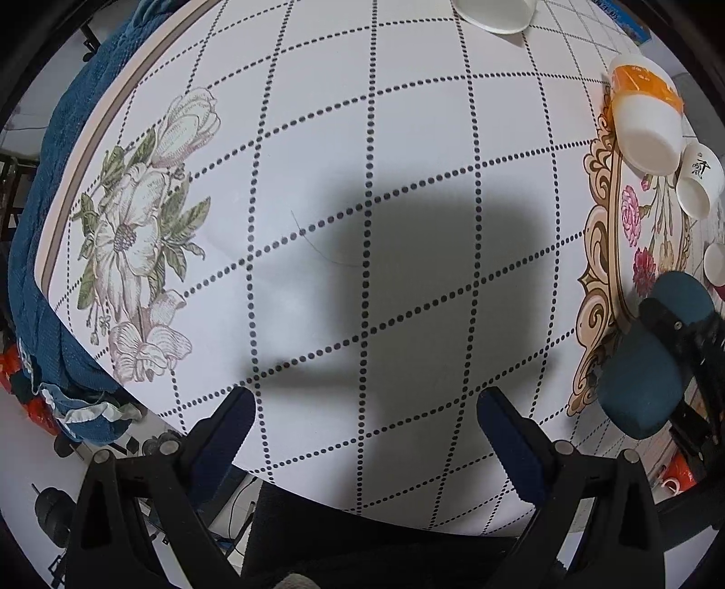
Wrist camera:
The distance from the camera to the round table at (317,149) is 0.132m.
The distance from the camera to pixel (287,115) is 0.127m.
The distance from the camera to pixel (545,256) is 0.154m.
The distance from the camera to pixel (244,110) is 0.123m.
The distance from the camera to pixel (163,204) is 0.128m.
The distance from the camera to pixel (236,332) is 0.146m.
